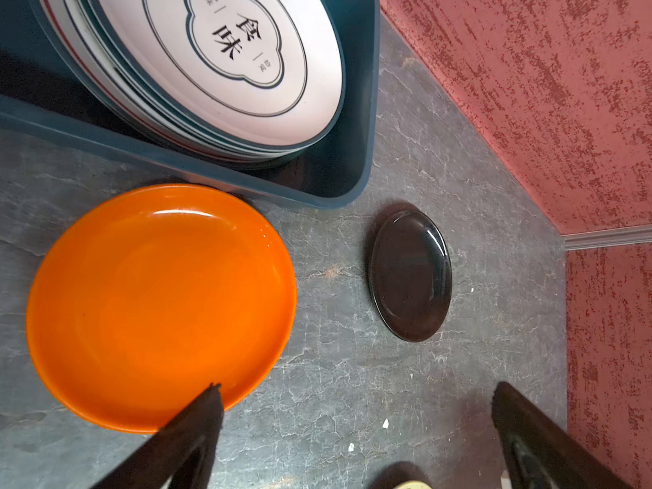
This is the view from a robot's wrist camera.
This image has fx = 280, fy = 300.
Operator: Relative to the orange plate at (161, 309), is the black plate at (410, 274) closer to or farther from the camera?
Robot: farther
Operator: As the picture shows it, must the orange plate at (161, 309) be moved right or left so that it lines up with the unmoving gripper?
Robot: right
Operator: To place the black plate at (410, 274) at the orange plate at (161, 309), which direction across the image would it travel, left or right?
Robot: left
